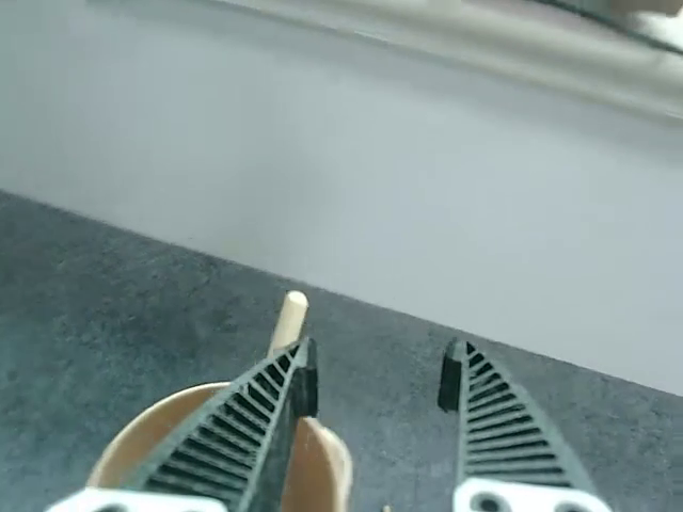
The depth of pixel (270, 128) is 340 millimetres.
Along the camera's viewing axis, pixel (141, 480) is 79 millimetres out.
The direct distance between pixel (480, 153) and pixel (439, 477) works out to 225 millimetres.
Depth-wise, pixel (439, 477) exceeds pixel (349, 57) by 53 millimetres.
